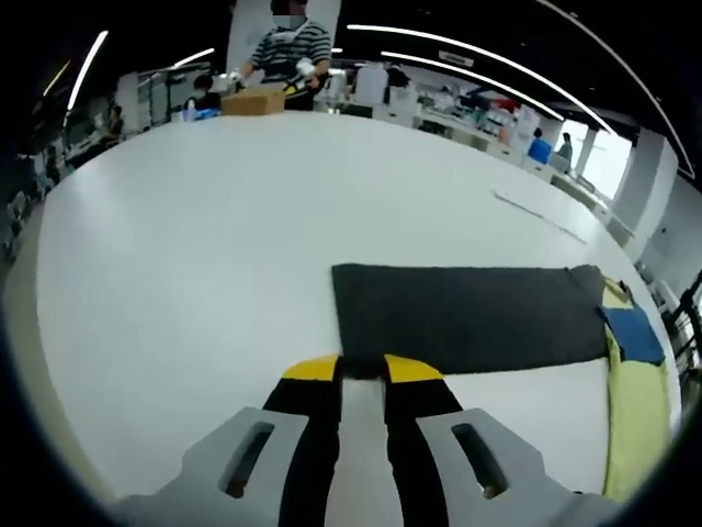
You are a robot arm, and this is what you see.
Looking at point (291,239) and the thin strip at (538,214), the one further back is the thin strip at (538,214).
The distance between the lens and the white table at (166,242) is 18 centimeters.
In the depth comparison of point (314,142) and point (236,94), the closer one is point (314,142).
